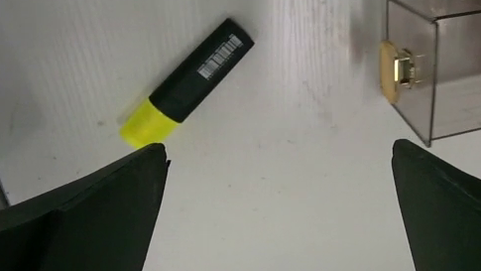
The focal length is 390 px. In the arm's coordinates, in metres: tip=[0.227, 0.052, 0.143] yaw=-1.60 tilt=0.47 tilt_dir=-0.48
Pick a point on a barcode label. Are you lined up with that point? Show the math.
Barcode label: pixel (225, 51)
Going straight down, the gripper lands at: (245, 53)
Gap right in the image ≈ -0.012 m
Gap up in the image ≈ 0.004 m
Image right, in the arm's axes = (cos(yaw), sin(yaw)) = (cos(-1.60), sin(-1.60)) = (-0.029, -1.000)
Image up, in the arm's axes = (-sin(yaw), cos(yaw)) = (1.000, -0.029)
Move = gap right × image right + gap up × image up = -0.012 × (-0.029, -1.000) + 0.004 × (1.000, -0.029) = (0.004, 0.012) m
Target = tip + move = (0.227, 0.052) + (0.004, 0.012) = (0.231, 0.064) m
Length of the move = √(0.004² + 0.012²) = 0.013 m
Lined up (within 0.02 m)? 0.013 < 0.02, so yes
